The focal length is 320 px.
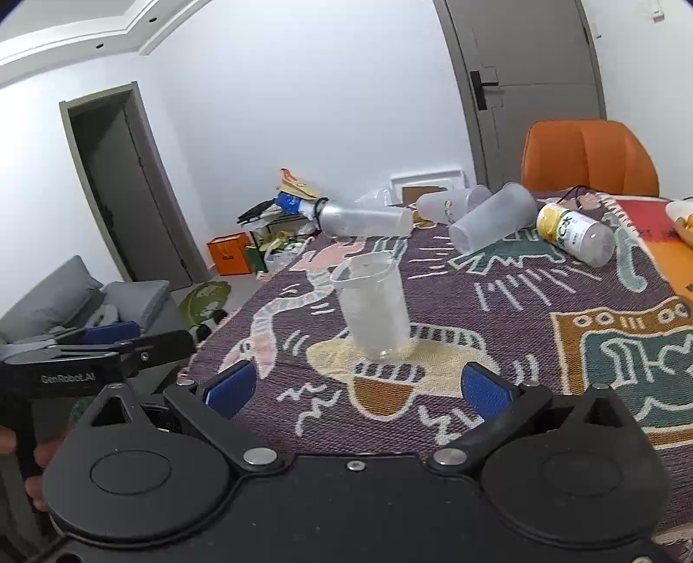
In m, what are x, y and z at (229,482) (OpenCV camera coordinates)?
(-0.023, 0.035, 0.047)

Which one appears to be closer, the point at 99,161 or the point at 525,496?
the point at 525,496

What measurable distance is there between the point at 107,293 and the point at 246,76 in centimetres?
173.5

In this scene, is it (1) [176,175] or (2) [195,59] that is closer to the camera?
(2) [195,59]

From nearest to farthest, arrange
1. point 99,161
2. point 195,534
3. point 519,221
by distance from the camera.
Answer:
point 195,534
point 519,221
point 99,161

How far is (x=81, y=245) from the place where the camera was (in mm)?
1616

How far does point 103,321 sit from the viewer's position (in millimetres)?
1354

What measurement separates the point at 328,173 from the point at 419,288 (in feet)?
5.865

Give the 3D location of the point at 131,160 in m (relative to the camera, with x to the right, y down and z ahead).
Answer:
(-1.996, -1.122, 2.199)

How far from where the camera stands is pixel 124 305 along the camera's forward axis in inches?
57.25

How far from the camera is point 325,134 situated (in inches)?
74.75

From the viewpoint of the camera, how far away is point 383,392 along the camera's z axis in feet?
0.978

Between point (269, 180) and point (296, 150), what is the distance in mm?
336

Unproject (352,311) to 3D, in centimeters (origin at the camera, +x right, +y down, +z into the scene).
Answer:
(-0.3, 2.4, 31.0)

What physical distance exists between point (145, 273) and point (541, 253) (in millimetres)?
3309

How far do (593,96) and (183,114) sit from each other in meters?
2.911

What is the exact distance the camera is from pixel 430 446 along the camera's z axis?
0.234m

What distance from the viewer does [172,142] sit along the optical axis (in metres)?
2.295

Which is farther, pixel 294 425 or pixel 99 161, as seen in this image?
pixel 99 161

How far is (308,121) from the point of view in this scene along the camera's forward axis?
6.192 ft

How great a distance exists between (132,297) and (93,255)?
735mm

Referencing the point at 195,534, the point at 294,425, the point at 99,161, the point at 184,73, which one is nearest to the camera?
the point at 195,534

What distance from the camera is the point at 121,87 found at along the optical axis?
5.835 ft
